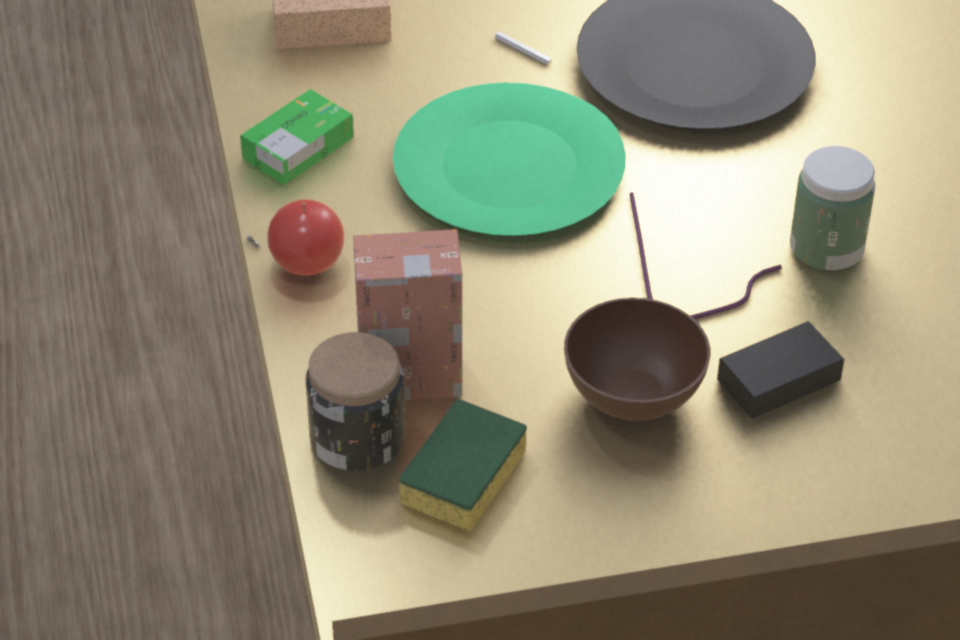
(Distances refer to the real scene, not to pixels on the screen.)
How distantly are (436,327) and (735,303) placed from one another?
33.3 cm

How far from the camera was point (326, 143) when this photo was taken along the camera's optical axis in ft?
7.856

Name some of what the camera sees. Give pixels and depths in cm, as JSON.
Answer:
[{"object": "box", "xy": [297, 136], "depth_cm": 237.8}]

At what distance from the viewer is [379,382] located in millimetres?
2031

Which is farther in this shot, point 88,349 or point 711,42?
point 88,349

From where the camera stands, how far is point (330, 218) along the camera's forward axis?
88.32 inches

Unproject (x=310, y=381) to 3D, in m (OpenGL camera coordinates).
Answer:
(-0.154, -0.056, -2.046)

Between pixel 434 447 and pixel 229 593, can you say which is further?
pixel 229 593

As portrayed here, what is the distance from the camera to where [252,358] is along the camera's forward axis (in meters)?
3.283

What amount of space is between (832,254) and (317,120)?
56.2 centimetres

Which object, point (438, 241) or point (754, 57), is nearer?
point (438, 241)

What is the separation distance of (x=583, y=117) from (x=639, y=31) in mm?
175

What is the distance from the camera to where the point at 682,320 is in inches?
85.06

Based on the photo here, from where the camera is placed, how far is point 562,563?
201.6cm

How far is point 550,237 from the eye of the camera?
2.319 m

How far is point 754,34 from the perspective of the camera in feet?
8.366

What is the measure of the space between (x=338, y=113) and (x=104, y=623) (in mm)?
884

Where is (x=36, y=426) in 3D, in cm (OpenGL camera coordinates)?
(-62.6, -15.0, -318.6)
